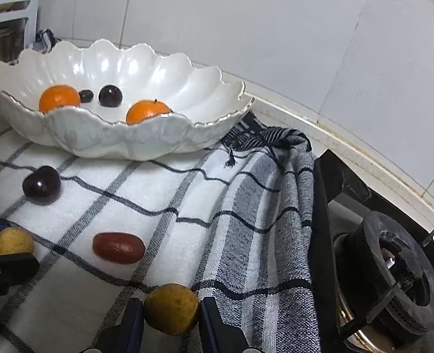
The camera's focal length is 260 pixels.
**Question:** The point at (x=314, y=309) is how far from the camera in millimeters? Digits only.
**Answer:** 116

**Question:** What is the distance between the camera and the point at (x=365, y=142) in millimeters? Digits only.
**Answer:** 388

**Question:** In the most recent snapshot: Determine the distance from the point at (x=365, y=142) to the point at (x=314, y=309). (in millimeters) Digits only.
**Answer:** 358

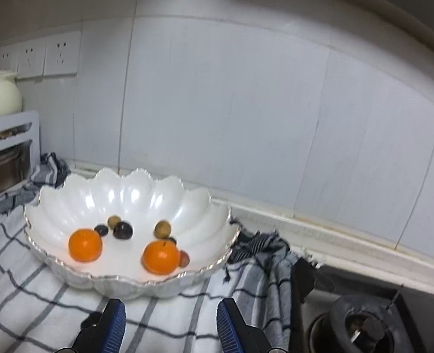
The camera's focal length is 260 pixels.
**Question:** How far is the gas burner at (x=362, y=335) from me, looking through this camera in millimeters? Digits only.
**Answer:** 220

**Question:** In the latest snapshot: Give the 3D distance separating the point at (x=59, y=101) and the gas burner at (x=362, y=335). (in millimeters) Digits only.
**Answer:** 628

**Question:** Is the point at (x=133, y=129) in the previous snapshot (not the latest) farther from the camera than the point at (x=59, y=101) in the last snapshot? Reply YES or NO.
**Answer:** NO

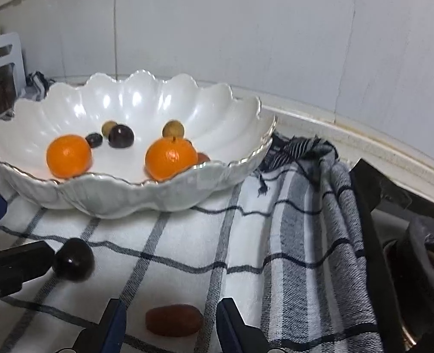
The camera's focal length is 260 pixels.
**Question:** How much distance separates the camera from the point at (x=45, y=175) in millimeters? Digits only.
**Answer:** 214

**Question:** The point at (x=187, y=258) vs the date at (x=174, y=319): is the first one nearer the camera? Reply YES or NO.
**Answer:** NO

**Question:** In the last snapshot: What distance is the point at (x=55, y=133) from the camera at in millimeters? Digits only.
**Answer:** 271

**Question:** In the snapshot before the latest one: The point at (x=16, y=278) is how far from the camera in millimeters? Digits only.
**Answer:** 234

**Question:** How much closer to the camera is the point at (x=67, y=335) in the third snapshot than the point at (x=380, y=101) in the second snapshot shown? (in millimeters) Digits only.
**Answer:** 279

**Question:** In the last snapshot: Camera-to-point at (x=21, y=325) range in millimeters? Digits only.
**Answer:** 107

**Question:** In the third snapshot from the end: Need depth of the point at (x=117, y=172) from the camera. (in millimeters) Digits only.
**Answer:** 214

